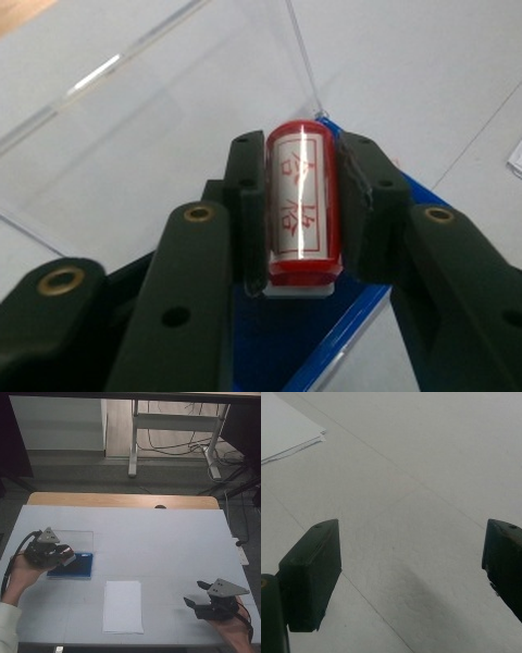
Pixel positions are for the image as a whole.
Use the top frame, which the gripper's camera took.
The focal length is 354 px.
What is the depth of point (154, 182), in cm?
20.1
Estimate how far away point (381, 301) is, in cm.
16.7
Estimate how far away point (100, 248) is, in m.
0.187
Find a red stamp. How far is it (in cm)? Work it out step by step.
Pixel: (300, 209)
Edges: (302, 297), (305, 120)
Apparent span = √((305 − 302)² + (297 − 120)²) = 177 px
Actual span ≈ 5.4 cm
Depth = focal length × actual span ÷ apparent span = 354 × 5.4 ÷ 177 = 10.8 cm
